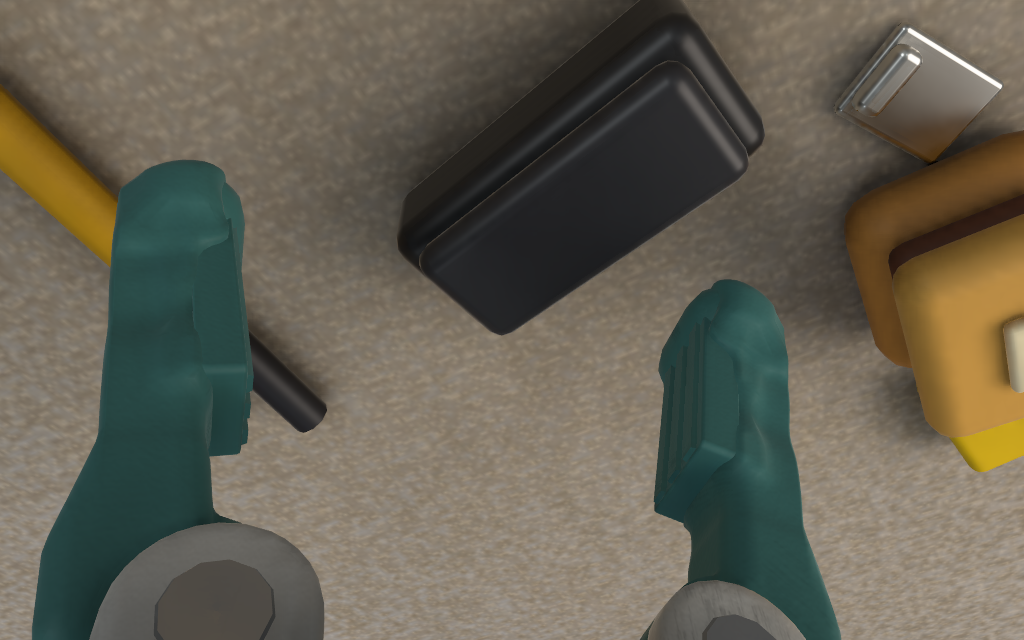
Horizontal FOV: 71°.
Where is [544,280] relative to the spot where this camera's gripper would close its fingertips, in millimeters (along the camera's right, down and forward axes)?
(13, 0, 15)

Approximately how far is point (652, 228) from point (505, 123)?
35 mm

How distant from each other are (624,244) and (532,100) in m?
0.032

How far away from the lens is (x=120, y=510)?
0.067 m

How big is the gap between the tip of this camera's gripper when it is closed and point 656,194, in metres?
0.035

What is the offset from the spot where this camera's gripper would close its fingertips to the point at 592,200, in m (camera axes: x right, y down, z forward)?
(0.021, -0.013, 0.004)

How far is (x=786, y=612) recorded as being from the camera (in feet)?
0.262

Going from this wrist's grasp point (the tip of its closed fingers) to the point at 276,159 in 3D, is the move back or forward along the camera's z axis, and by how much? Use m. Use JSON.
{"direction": "forward", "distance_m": 0.030}

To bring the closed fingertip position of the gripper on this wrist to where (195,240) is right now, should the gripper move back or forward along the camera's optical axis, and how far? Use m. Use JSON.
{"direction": "back", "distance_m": 0.028}

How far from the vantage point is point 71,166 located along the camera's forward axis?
145mm

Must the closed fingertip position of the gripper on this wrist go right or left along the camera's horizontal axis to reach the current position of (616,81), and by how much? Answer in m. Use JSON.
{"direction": "right", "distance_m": 0.024}

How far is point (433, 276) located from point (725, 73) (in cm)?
6.3

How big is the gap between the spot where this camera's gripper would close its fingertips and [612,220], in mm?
28

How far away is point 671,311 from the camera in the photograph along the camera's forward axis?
7.17 inches

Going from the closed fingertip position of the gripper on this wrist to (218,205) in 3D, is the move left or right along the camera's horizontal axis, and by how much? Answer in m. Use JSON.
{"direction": "left", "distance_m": 0.034}

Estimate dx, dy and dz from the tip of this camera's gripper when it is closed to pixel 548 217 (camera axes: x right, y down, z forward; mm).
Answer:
(13, -11, 6)

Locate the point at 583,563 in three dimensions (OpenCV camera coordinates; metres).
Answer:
(0.025, 0.085, 0.254)

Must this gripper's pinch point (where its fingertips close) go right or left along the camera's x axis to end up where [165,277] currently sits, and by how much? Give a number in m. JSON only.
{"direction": "left", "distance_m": 0.036}

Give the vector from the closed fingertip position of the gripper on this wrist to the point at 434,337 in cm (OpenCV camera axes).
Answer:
(-1.3, 1.2, 6.2)

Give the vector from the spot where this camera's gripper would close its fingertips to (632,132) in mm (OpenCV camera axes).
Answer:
(26, -23, -4)
